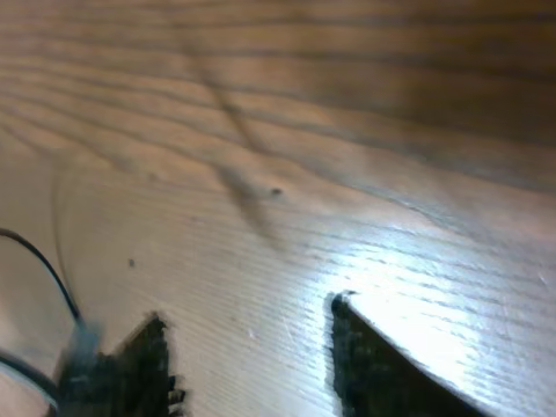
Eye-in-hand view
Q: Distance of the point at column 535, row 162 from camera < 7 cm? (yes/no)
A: no
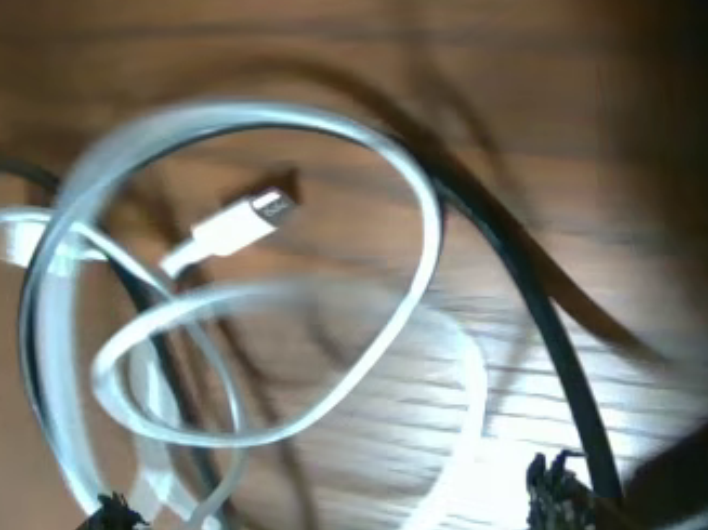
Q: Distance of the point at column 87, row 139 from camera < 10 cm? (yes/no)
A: no
